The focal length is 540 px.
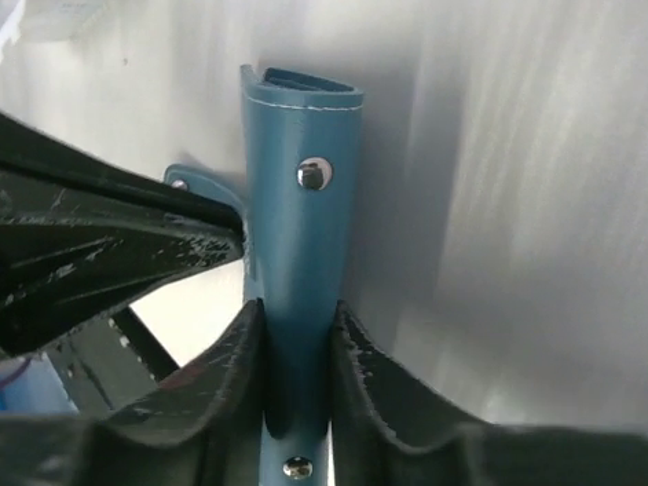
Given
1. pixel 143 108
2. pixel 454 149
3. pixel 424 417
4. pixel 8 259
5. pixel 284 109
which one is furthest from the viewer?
pixel 143 108

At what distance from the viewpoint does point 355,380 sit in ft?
0.30

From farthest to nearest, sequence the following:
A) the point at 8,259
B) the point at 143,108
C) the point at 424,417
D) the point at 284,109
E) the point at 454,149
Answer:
the point at 143,108 > the point at 8,259 > the point at 454,149 > the point at 284,109 > the point at 424,417

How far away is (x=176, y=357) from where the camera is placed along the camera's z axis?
263 mm

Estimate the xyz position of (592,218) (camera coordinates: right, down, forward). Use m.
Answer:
(0.052, -0.005, 0.104)

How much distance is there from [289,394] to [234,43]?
0.12 metres

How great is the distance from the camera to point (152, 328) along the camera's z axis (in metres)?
0.28

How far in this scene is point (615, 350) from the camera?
0.11 metres

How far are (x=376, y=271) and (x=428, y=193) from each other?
0.03 meters

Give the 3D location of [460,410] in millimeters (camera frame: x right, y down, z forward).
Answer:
(20, 24, 78)

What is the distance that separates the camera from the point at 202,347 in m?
0.24

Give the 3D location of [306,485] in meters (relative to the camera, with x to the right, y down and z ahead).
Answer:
(-0.005, 0.061, 0.136)

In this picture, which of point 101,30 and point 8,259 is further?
point 101,30

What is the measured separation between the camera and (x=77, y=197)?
0.14 m

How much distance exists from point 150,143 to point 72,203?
0.11m

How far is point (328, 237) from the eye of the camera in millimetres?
114

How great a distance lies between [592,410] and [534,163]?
0.173ft

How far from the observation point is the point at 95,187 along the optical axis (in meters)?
0.15

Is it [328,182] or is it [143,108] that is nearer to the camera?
[328,182]

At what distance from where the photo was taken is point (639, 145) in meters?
0.10

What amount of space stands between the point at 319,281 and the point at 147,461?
85 millimetres

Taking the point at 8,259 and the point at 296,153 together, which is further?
the point at 8,259
